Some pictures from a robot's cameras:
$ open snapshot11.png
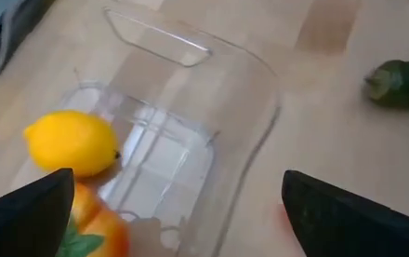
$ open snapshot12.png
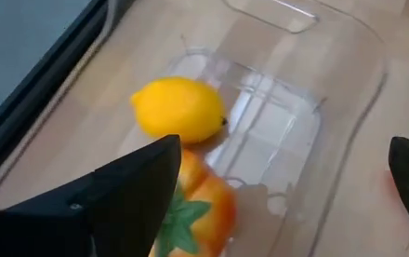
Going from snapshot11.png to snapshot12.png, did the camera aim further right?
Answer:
no
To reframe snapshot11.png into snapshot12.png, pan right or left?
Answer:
left
